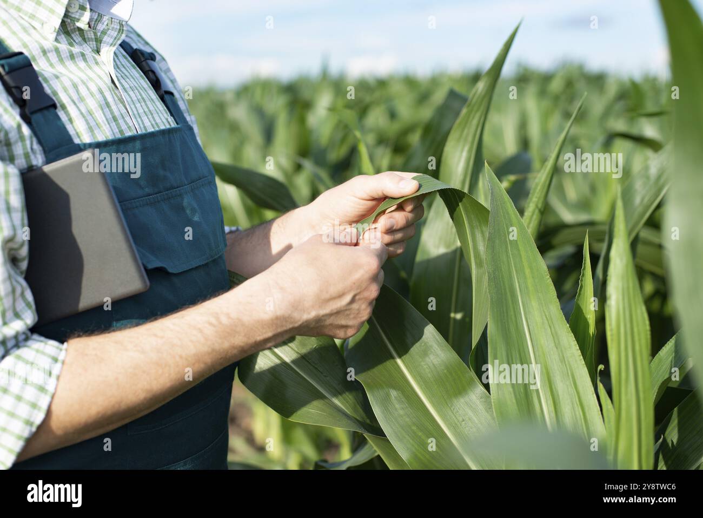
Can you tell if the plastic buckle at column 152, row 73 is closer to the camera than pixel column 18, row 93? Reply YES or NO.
NO.

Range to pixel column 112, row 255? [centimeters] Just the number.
85.8

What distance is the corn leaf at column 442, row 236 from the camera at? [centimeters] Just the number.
117.7

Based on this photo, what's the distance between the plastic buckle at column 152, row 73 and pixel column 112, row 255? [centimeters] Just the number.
26.1

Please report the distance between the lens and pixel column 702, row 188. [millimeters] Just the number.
623

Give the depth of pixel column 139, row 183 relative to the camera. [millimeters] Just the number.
931

